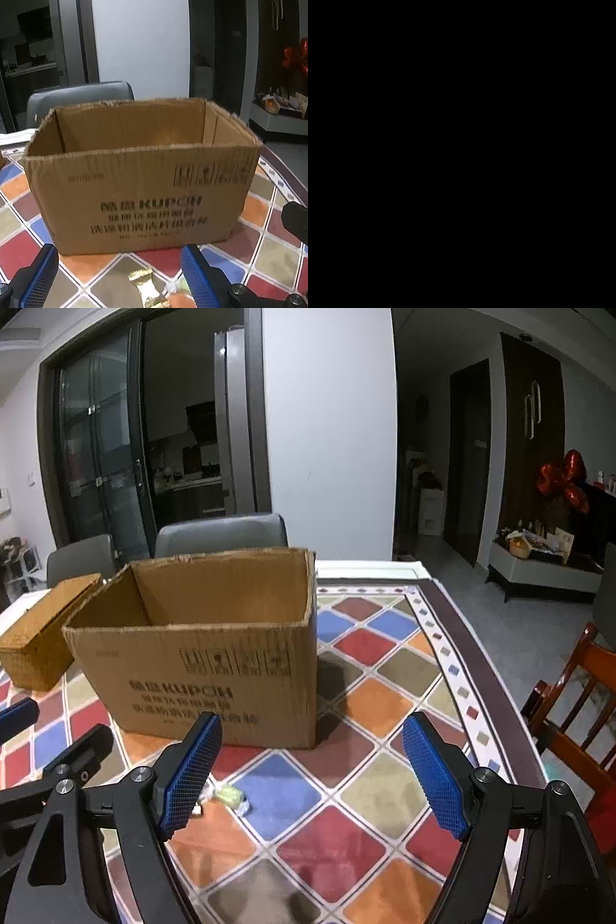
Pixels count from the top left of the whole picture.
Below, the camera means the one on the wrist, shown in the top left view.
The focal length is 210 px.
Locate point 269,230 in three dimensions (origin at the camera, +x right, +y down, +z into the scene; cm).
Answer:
(18.8, 11.0, 28.9)

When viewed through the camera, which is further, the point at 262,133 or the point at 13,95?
the point at 13,95

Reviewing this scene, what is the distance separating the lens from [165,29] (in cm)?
120.9

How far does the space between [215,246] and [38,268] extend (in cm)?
24.5

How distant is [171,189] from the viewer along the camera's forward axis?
0.202 meters

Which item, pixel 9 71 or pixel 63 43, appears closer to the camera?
pixel 63 43

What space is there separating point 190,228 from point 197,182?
7.0cm

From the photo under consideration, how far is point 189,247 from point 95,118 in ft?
0.793

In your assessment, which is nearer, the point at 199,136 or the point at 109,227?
the point at 109,227

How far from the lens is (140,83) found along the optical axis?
136.0 centimetres

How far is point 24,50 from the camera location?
9.453 feet

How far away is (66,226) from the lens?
0.677ft

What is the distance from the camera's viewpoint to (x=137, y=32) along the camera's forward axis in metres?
1.188

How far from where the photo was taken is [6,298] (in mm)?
53

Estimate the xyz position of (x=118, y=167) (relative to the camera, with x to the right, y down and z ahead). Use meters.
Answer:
(-0.030, 0.011, 0.180)

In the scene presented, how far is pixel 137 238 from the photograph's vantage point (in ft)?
0.773

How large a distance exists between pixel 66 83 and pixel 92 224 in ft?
5.042
